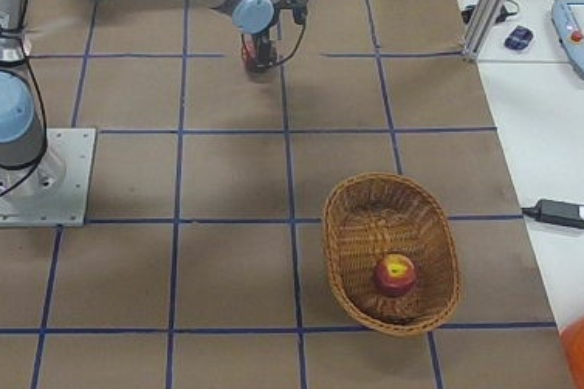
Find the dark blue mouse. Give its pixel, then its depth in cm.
(521, 37), 152.7 cm
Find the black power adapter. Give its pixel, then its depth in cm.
(549, 211), 125.9 cm
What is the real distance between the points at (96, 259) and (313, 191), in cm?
47.3
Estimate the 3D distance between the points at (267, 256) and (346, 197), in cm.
20.0
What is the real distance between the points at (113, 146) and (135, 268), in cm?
31.7
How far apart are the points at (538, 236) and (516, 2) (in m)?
0.79
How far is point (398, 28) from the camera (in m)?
1.46
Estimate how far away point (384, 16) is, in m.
1.49
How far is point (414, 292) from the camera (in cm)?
107.7
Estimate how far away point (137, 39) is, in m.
1.45
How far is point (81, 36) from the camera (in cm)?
145.5
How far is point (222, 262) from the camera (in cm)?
113.3
